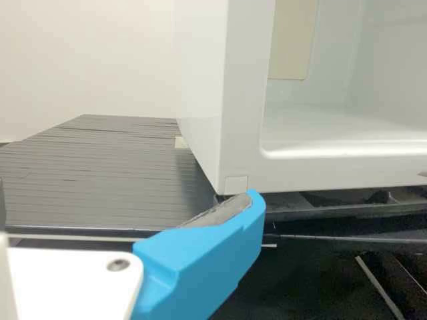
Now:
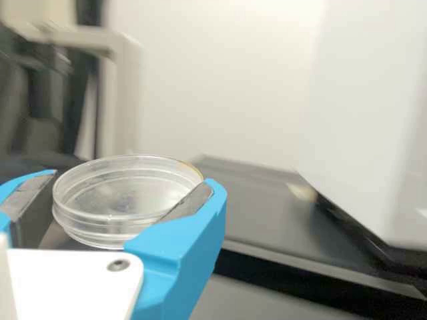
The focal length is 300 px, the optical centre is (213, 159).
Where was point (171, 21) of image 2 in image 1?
out of view
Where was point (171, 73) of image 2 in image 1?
[21, 16]
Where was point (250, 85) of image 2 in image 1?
[124, 22]
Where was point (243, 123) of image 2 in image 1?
[125, 70]
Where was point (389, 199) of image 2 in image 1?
[216, 137]
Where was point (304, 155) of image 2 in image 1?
[176, 98]
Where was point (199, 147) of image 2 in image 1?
[79, 105]
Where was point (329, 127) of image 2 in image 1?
[182, 57]
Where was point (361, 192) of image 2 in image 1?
[202, 133]
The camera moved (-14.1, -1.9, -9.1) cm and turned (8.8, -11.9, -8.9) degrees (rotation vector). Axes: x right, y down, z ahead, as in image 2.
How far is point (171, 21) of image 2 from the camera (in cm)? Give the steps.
Match in image 1: out of view, so can't triangulate
Depth ~ 105.6 cm
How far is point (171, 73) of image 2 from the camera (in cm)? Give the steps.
Match in image 1: (21, 16)
Lens distortion: small
Without the rotation = (21, 16) rotated by (-8.8, 11.9, 8.9) degrees = (124, 60)
Disparity in x = 124 - 171 = -47 px
Pixels from centre = 124 - 213 = -89 px
Depth = (focal length * move right - pixels from centre * move ahead) / disparity = (300 * (-14.1) - (-89) * (-9.1)) / (-47) = (-4230 - 809.9) / (-47) = -5039.9 / (-47) = 107.2 cm
